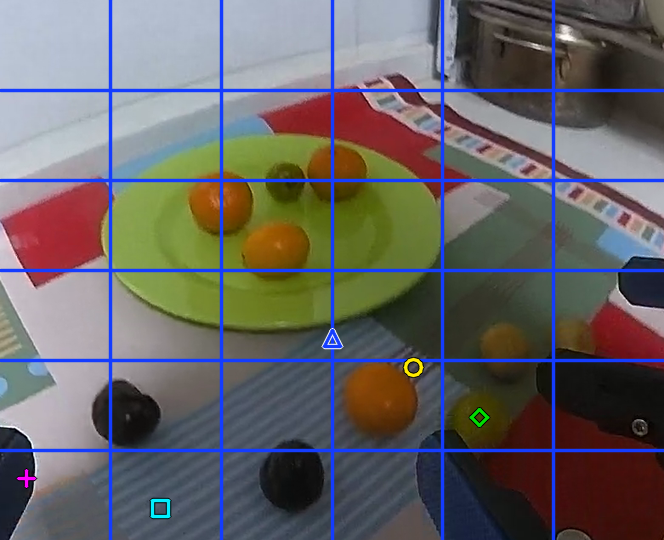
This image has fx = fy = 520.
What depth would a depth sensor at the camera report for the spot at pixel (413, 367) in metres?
0.259m
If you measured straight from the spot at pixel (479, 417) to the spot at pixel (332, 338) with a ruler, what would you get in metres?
0.093m
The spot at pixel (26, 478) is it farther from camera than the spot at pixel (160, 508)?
no
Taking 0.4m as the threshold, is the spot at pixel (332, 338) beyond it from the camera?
no
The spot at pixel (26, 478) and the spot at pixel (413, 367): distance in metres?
0.199m
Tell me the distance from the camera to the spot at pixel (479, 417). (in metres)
0.210m
